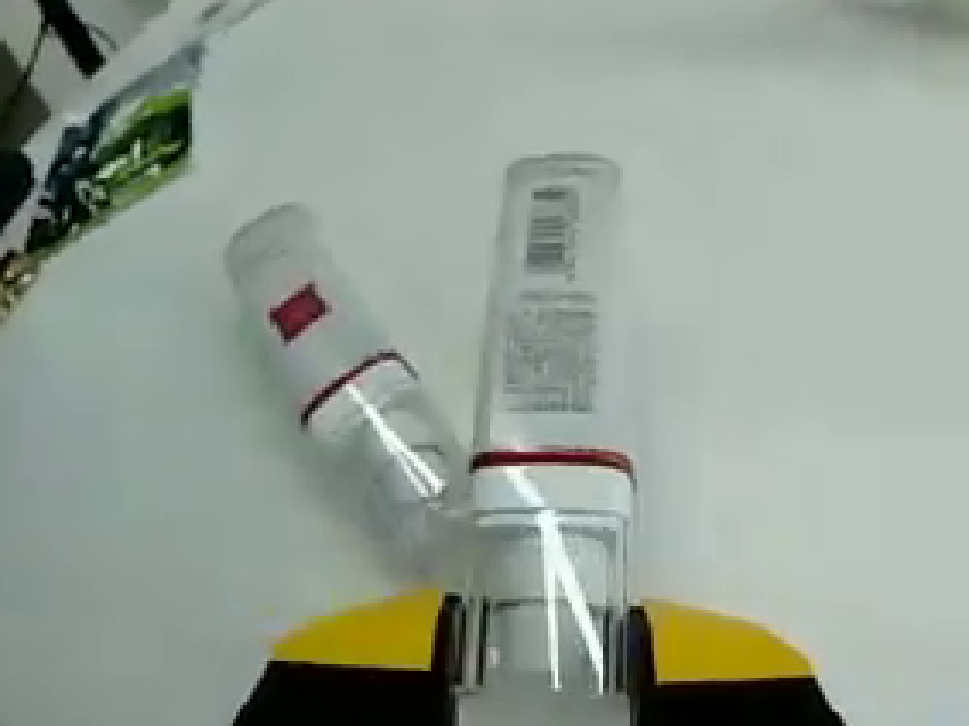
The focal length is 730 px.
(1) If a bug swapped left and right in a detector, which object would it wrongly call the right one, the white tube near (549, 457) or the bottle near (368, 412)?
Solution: the bottle
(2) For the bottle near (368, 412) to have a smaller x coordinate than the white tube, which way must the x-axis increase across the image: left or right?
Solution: right
